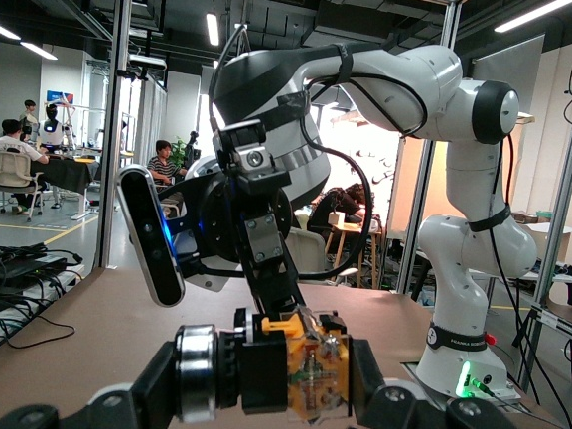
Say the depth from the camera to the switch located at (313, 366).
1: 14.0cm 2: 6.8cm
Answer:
1
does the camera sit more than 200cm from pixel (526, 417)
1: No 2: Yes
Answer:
1
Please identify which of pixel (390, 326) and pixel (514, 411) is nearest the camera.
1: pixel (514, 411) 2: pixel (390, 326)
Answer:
1
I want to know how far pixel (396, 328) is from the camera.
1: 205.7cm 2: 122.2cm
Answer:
2
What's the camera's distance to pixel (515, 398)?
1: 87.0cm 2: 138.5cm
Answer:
1
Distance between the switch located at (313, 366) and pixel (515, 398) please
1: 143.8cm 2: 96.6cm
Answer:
2
